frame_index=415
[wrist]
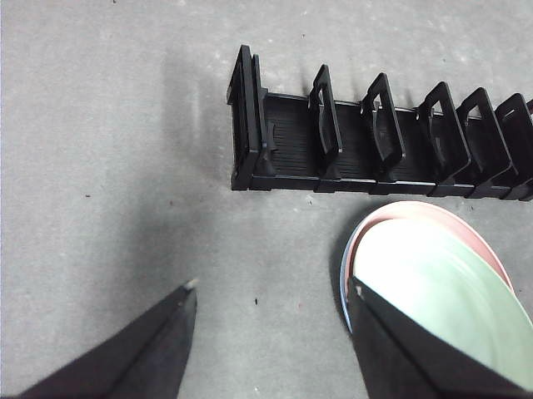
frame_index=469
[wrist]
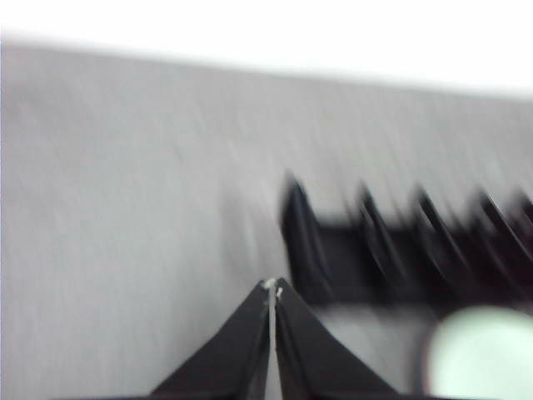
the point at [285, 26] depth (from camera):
681 mm
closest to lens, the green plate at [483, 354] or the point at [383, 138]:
the green plate at [483, 354]
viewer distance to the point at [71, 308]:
350 mm
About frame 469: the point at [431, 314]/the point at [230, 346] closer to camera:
the point at [230, 346]
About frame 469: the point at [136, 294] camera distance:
370 mm
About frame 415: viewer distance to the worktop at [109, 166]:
361 mm
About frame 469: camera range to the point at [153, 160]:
503 mm
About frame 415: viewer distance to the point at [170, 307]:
101 mm
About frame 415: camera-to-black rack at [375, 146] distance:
432 mm
